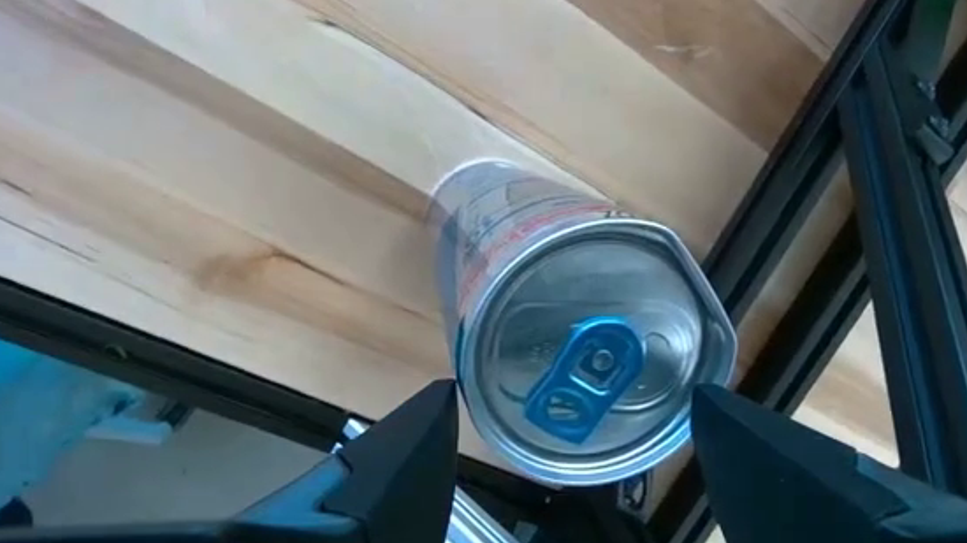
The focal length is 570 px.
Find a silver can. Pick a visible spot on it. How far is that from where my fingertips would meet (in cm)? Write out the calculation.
Where the fingertips would meet: at (592, 405), depth: about 10.9 cm
Silver can: at (586, 322), depth: about 10.2 cm
Ahead = object depth - fingertip depth = 10.2 - 10.9 = -0.7 cm
Right of the fingertips: about -0.2 cm
Down from the fingertips: about -1.6 cm
Distance = sqrt(ahead^2 + right^2 + down^2) = sqrt((-0.7)^2 + (-0.2)^2 + (-1.6)^2) = 1.8 cm
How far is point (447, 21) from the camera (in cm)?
20.1
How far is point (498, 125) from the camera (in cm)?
21.5
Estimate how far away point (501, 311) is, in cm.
10.0
